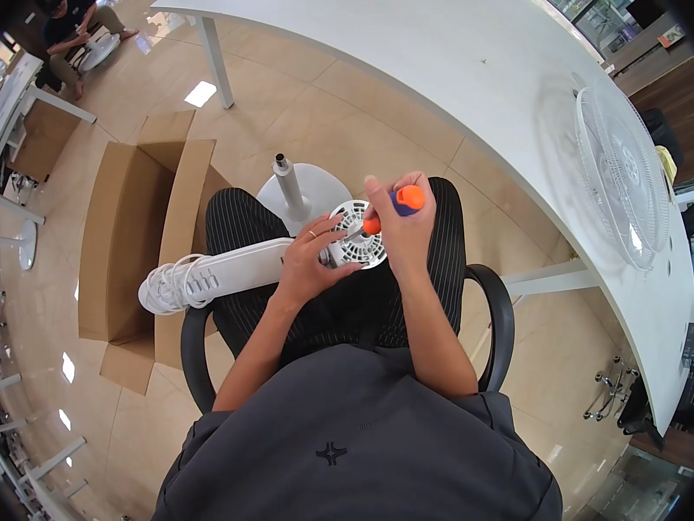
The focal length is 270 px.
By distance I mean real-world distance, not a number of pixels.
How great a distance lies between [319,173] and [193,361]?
3.030 ft

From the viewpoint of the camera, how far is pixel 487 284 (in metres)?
0.47

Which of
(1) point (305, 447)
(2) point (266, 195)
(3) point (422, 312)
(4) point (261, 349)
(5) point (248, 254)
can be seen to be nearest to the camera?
(1) point (305, 447)

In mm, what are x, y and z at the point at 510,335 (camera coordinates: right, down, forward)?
(318, 145, 434)

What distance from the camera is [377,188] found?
0.865 feet

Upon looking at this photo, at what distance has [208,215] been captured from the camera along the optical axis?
50.8 cm

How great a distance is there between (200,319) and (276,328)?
6.79 inches

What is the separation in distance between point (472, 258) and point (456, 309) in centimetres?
76.9

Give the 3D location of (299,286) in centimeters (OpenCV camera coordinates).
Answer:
(-6.7, 3.7, 37.0)

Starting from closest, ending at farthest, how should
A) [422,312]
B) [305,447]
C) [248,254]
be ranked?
[305,447] < [422,312] < [248,254]

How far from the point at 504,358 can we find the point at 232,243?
57.4 cm

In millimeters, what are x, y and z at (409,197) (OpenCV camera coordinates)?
(65, -65, 265)

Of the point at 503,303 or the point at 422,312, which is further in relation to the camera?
the point at 503,303

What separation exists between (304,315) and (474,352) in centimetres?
97.1

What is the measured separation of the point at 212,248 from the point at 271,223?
13.5cm

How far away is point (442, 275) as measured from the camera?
47.6cm

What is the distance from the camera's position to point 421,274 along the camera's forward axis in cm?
29.7

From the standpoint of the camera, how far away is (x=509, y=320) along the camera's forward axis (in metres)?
0.44

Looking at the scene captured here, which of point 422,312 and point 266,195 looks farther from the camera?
point 266,195

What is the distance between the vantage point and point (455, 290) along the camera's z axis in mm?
484

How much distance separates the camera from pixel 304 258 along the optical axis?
367mm

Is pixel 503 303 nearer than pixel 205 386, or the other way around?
pixel 205 386

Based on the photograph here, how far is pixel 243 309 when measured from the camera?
0.45 m
